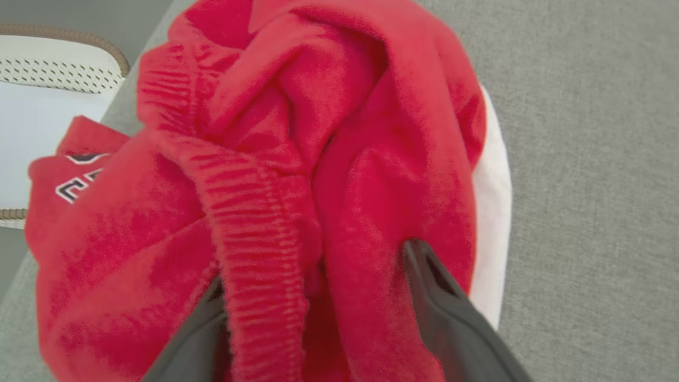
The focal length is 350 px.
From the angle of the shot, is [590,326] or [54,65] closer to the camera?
[590,326]

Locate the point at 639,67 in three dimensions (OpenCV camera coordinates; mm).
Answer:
(172, -71, 205)

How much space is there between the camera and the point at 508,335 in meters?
0.141

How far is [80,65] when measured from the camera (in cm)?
43.9

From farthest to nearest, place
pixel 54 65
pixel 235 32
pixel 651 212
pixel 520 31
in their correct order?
pixel 54 65, pixel 520 31, pixel 651 212, pixel 235 32

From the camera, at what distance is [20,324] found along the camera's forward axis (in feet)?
0.441

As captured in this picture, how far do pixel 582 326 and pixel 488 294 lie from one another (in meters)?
0.042

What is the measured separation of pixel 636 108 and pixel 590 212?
0.246 ft

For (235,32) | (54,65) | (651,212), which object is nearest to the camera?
(235,32)

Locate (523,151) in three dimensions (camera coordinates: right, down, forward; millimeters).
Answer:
(89, -19, 175)

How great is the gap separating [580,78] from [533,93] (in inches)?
1.29

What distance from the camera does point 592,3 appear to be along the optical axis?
0.226m

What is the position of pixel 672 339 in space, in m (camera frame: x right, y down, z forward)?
(0.138, 0.062, 0.144)

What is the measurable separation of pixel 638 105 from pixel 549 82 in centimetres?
5.0

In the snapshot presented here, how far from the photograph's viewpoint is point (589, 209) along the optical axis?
165 mm

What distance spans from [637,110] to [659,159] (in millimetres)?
30

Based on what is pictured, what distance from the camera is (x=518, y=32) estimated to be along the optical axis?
209 mm

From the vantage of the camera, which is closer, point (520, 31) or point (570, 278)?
point (570, 278)

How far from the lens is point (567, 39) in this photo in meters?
0.209

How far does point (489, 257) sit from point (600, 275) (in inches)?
2.02

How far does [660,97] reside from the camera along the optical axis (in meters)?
0.197

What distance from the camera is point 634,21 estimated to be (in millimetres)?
222

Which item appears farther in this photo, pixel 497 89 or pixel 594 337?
pixel 497 89
